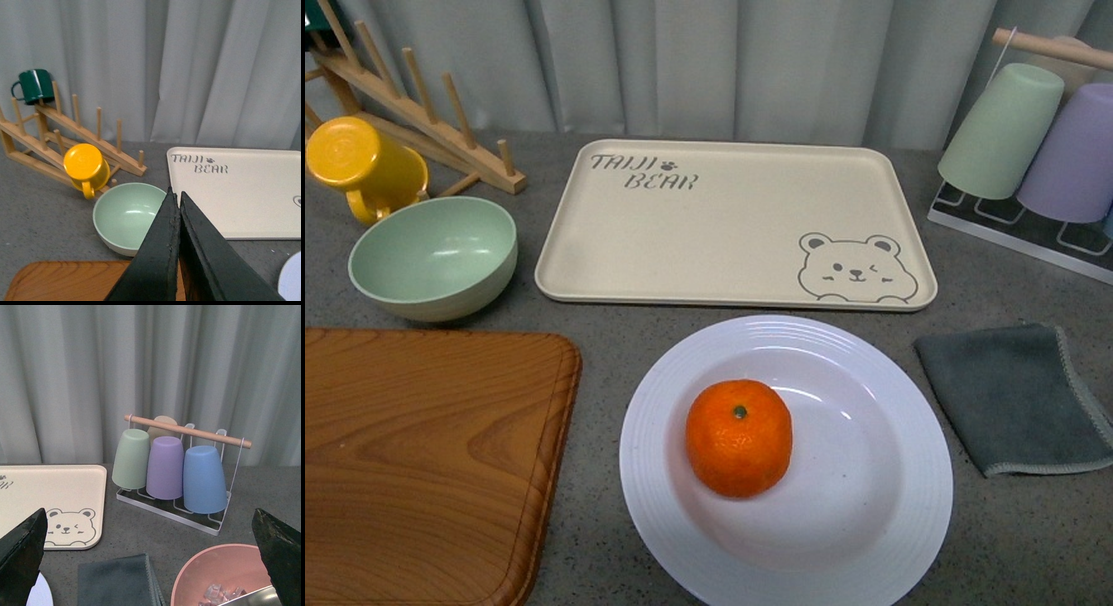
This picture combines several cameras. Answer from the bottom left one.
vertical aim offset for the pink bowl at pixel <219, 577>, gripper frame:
Down by 0.245m.
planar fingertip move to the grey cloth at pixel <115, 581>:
Left by 0.023m, then down by 0.283m.
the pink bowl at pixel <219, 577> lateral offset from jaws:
Right by 0.122m.
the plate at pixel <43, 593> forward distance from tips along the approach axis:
0.129m.
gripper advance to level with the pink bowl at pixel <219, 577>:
0.139m.
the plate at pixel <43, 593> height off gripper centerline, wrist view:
Down by 0.266m.
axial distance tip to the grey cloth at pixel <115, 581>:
0.159m.
